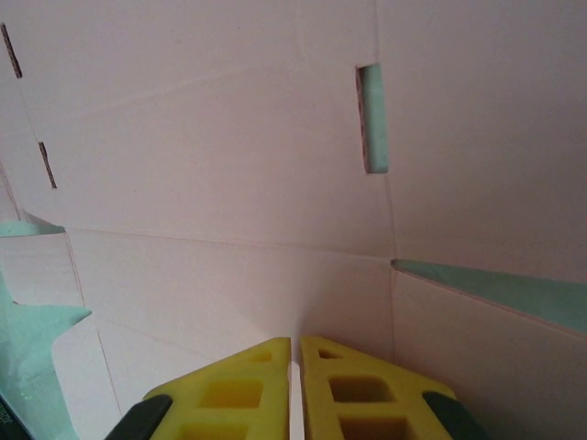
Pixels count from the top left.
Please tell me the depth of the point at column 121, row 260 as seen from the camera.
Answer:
In this image, the depth of the point at column 121, row 260 is roughly 13.9cm.
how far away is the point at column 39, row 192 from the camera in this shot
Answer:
Measured from the camera, the point at column 39, row 192 is 16.6cm away.
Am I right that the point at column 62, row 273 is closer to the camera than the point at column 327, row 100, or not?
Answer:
No.
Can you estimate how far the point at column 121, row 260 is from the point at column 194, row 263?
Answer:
Measured point to point, the point at column 194, row 263 and the point at column 121, row 260 are 4.5cm apart.
